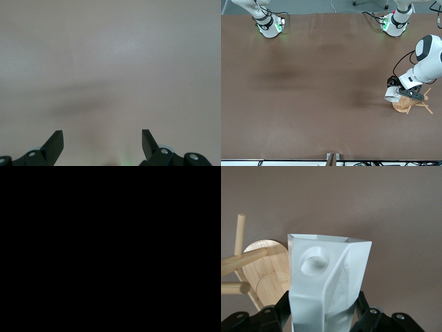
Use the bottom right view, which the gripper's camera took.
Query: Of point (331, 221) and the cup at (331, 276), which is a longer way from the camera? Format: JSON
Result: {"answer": "point (331, 221)"}
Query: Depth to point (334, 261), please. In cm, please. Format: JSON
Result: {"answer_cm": 12.2}
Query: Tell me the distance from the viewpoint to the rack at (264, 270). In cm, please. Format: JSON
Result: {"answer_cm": 36.6}
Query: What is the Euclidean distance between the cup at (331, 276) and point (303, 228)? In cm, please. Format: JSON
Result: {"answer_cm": 28.6}
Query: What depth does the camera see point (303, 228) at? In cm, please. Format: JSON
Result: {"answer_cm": 37.7}
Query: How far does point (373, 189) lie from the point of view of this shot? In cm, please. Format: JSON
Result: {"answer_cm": 39.3}
